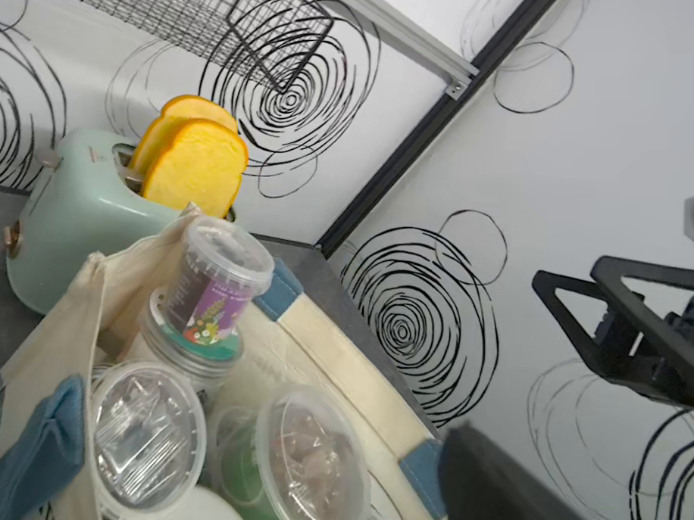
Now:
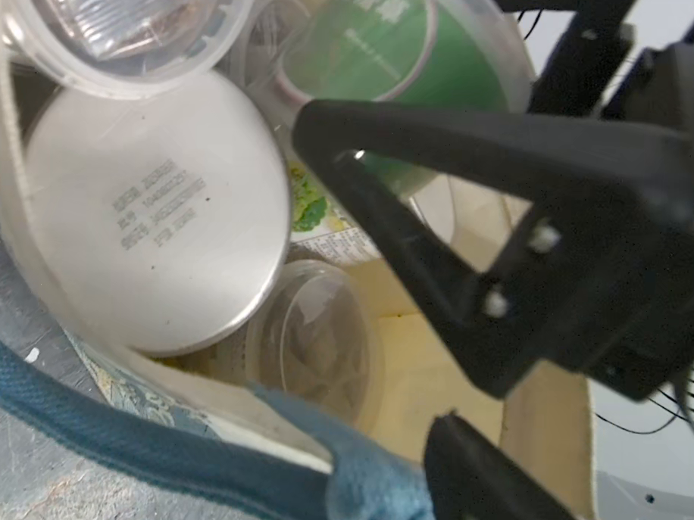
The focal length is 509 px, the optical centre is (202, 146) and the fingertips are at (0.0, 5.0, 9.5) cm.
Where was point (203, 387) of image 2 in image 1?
out of view
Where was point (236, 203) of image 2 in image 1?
out of view
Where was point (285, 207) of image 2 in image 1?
out of view
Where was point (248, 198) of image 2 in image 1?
out of view
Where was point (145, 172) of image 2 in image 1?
out of view
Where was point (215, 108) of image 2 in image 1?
[204, 512]
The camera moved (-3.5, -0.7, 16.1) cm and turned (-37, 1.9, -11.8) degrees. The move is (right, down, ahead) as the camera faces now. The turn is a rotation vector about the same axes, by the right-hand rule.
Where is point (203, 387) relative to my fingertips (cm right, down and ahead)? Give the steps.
In image 1: out of view, so can't triangulate
Depth by eye ≈ 12.2 cm
Right of the camera ≈ 0.0 cm
Down from the camera ≈ 5.4 cm
Offset = (right, down, depth) - fingertips = (0.0, 5.4, 12.2) - (0.0, 5.0, 9.5) = (0.0, 0.4, 2.7) cm
Is that point where the fingertips would close? no
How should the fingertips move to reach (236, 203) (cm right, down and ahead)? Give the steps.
In image 1: out of view, so can't triangulate
Depth by eye ≈ 17.4 cm
Right of the camera ≈ 1.1 cm
Down from the camera ≈ 1.8 cm
Offset = (right, down, depth) - fingertips = (1.1, 1.8, 17.4) - (0.0, 5.0, 9.5) = (1.1, -3.2, 7.9) cm
Is that point where the fingertips would close? no
